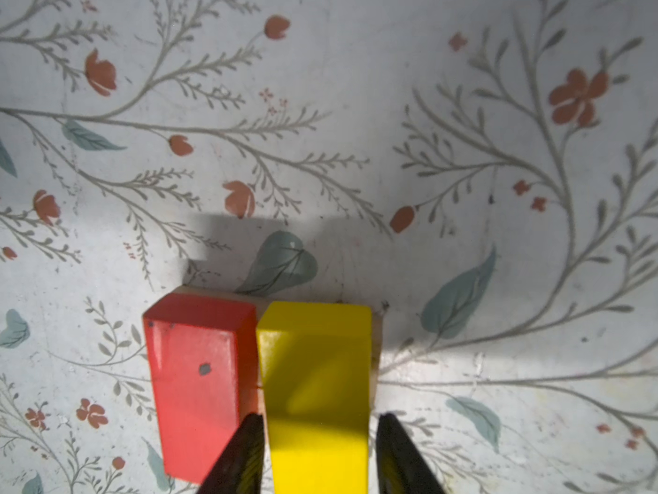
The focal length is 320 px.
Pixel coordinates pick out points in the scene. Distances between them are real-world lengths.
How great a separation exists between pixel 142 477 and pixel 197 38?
0.608 ft

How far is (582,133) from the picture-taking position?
0.08m

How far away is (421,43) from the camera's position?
0.272 feet

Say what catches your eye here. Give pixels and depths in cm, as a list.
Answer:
- red brick [199,375]: 9.0 cm
- yellow brick [315,366]: 8.2 cm

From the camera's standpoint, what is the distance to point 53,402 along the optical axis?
5.84 inches

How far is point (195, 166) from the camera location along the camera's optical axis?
102mm

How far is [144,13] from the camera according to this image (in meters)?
0.09

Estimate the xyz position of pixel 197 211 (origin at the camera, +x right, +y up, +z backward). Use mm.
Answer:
(-45, 11, -107)

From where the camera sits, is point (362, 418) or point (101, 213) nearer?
point (362, 418)

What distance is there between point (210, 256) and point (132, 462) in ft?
0.39

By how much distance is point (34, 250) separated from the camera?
4.83 inches

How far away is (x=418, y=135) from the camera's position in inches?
3.53

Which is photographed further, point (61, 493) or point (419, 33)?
point (61, 493)

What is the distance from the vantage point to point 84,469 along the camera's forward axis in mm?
161

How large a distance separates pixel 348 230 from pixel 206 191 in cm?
4.9

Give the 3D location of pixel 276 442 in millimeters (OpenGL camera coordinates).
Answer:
(-16, -54, -92)

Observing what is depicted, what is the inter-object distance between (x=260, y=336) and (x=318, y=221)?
0.126ft

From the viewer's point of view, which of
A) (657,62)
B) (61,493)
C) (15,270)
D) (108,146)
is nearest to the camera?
(657,62)
